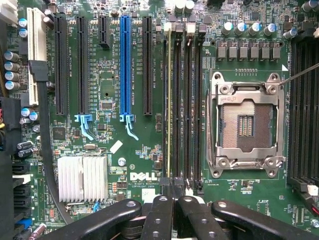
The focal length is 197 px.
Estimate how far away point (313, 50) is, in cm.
18.9
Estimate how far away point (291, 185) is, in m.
0.197
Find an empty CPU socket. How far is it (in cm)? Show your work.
Pixel: (245, 125)
Edge pixels: (246, 82), (246, 169)
Apparent size = 169 - 82 = 87 px
Physical size ≈ 8.4 cm
Depth = focal length · physical size / apparent size = 197 · 8.4 / 87 = 19.0 cm
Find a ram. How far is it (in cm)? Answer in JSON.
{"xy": [169, 110], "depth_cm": 18.8}
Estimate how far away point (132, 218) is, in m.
0.095
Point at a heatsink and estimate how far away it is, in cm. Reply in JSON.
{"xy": [82, 177], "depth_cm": 18.7}
